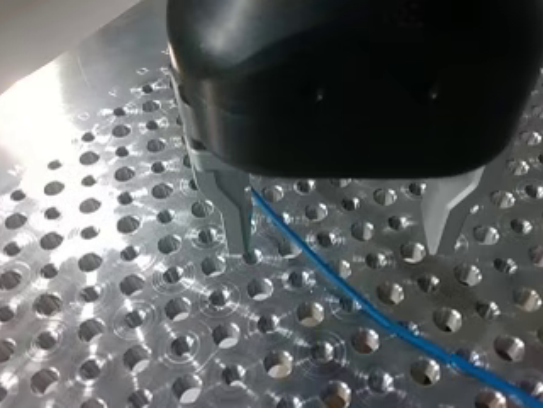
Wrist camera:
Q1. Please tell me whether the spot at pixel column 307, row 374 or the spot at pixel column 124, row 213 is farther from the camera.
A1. spot at pixel column 124, row 213

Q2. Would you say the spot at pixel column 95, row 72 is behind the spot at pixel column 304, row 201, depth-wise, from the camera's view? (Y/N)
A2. Y

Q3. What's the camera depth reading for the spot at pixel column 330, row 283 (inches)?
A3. 7.0

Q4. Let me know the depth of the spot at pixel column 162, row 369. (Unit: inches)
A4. 6.4

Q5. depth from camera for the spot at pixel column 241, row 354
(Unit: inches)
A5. 6.4

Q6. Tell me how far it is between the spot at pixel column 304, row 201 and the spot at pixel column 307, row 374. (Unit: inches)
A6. 2.8

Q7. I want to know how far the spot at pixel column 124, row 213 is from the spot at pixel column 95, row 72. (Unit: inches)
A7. 4.0

